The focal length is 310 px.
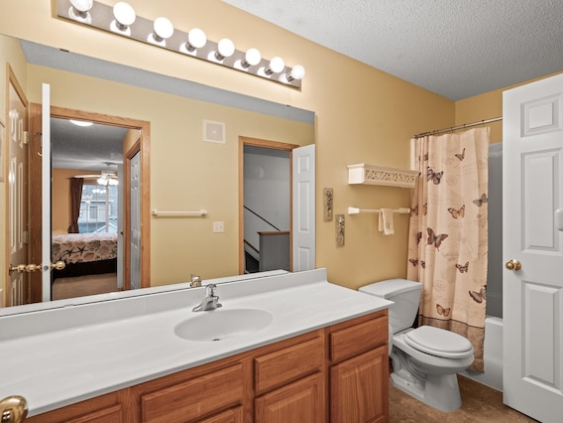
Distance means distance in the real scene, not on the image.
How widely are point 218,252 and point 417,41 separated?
1.84 m

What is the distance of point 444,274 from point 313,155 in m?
1.40

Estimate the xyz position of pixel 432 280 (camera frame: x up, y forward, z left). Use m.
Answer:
(-0.56, 2.47, -1.22)

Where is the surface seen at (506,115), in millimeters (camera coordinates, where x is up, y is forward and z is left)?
(597, 1890, -1409)

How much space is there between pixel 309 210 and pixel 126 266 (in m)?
1.11

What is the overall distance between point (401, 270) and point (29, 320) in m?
2.45

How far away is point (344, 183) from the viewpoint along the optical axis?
2231 mm

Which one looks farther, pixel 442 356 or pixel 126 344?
pixel 442 356

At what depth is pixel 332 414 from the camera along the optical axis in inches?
55.1

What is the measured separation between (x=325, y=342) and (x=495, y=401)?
146 cm

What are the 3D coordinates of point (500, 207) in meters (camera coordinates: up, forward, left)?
(0.04, 2.53, -1.83)

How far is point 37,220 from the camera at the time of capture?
1320 millimetres

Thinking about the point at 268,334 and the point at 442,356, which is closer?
the point at 268,334

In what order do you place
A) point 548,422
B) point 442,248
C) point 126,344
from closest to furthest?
point 126,344 < point 548,422 < point 442,248

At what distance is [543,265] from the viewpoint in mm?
1713

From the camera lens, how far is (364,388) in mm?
1516

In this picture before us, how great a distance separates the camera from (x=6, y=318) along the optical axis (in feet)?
3.90

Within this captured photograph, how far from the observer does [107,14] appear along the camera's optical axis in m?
1.41

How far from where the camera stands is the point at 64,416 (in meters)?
0.86

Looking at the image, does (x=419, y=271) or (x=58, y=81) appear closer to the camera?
(x=58, y=81)

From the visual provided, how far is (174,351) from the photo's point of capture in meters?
1.09

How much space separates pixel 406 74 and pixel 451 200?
1.07 meters

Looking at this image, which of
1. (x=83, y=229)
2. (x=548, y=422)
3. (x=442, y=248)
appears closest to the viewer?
(x=83, y=229)
